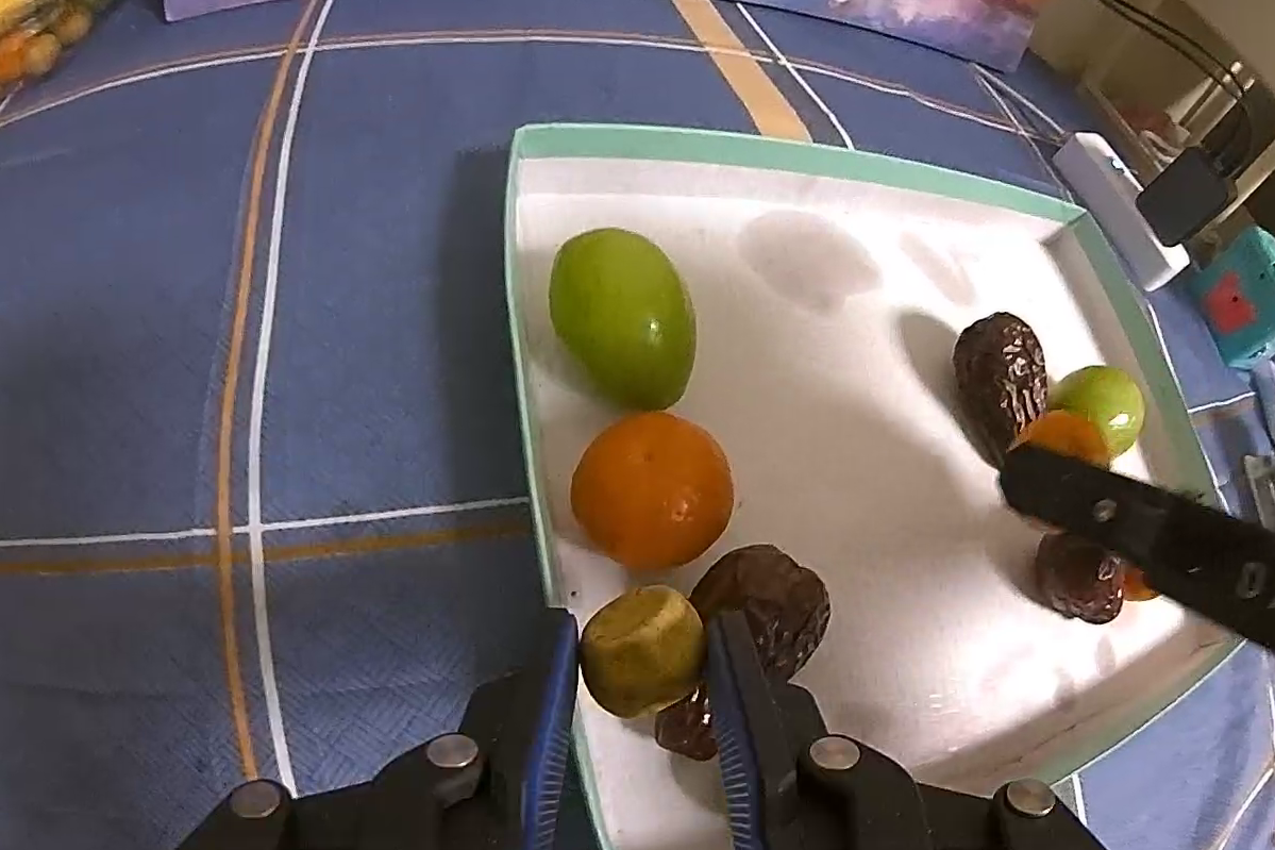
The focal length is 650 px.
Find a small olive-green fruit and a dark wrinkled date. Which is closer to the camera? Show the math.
Small olive-green fruit: at (640, 649), depth ≈ 11.1 cm
Dark wrinkled date: at (773, 606), depth ≈ 14.4 cm
Depths: 11.1 < 14.4
Closer to the camera: small olive-green fruit
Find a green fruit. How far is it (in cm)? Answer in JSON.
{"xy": [621, 316], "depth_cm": 16.5}
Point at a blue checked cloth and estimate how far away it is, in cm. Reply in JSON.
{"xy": [93, 399], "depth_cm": 15.3}
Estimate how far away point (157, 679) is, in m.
0.130
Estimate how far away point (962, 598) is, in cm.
19.0
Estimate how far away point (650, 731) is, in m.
0.154
